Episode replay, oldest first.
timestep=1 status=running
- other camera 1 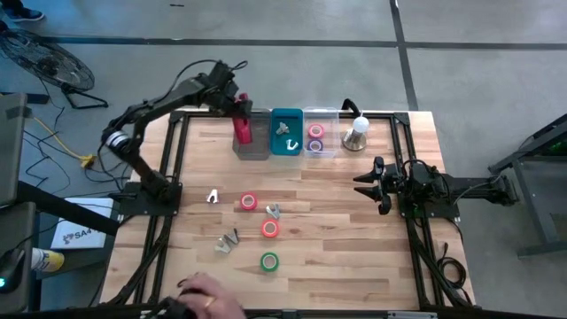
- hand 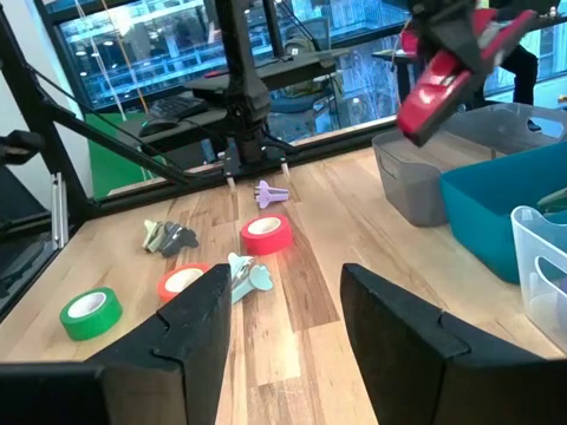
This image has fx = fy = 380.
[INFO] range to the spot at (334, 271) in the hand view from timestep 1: 16 inches
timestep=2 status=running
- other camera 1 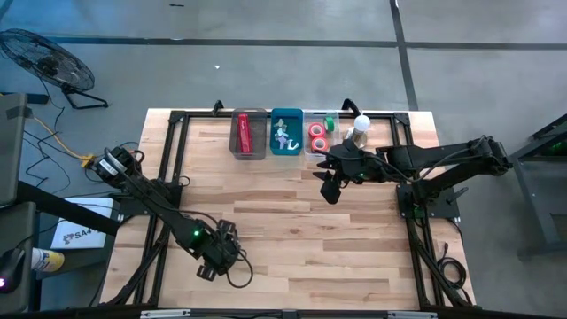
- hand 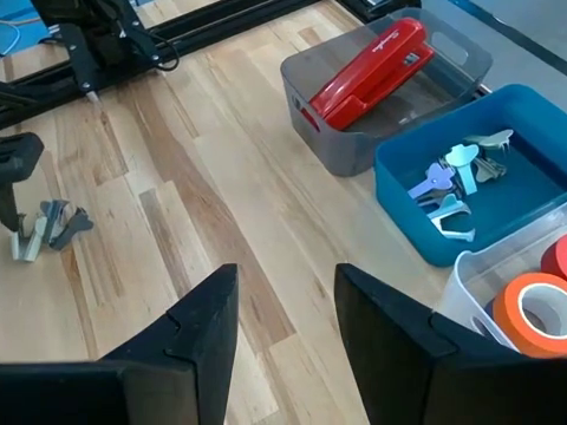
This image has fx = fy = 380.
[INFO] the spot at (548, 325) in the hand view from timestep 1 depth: 11 inches
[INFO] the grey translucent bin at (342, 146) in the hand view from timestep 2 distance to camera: 16 inches
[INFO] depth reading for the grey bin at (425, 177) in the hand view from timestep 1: 17 inches
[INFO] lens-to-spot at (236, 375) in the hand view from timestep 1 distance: 12 inches
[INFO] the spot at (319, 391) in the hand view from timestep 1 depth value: 11 inches
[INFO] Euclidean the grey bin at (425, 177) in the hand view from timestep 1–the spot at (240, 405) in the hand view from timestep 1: 12 inches
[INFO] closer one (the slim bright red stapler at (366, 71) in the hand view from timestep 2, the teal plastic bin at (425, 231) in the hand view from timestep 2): the teal plastic bin
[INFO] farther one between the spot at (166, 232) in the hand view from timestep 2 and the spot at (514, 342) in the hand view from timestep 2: the spot at (166, 232) in the hand view from timestep 2
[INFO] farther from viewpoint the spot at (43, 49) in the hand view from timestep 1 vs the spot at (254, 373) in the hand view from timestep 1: the spot at (43, 49) in the hand view from timestep 1
